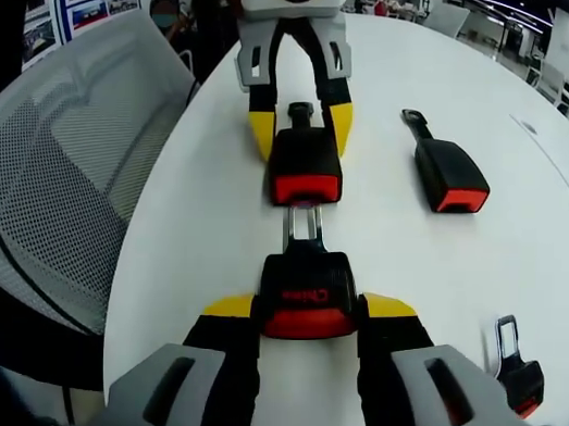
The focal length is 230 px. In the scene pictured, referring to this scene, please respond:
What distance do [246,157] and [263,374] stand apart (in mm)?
183

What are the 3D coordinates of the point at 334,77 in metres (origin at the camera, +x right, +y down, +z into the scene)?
(0.040, -0.112, 0.164)

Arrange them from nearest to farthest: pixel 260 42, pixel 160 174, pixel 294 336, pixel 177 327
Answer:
pixel 294 336 < pixel 177 327 < pixel 260 42 < pixel 160 174

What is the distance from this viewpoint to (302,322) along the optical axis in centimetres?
10.2

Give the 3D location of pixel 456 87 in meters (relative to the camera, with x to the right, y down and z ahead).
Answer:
(0.349, -0.251, 0.319)

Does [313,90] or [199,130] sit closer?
[199,130]

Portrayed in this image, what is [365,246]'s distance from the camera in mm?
151

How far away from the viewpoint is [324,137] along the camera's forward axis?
178mm

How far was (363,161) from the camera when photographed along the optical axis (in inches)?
7.88

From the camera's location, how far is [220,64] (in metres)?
0.418

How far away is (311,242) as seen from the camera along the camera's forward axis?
142 millimetres

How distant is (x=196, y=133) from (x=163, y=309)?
0.661ft

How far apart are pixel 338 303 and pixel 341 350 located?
0.036m

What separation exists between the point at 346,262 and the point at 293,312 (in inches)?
1.63

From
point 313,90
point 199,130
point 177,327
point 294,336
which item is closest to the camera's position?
point 294,336

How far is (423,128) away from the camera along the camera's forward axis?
215 millimetres

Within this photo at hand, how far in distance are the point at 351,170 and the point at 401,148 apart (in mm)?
69

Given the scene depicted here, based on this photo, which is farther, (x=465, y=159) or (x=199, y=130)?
(x=199, y=130)

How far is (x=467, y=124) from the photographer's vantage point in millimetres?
237

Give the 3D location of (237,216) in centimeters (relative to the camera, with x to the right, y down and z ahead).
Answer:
(-3.6, 0.3, 17.4)

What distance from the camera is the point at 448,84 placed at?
1.070 feet

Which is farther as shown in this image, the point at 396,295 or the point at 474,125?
the point at 474,125

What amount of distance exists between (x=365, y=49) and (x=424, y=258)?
0.552m
